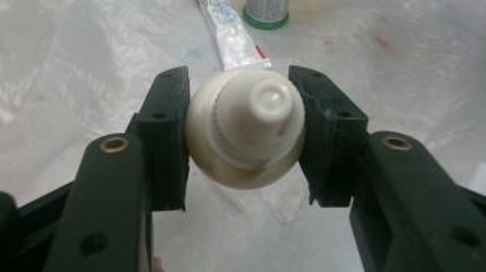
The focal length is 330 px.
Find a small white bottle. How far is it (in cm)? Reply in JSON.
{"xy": [248, 132], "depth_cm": 8.1}
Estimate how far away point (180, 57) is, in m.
0.239
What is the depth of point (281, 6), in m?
0.251
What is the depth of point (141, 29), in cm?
25.3
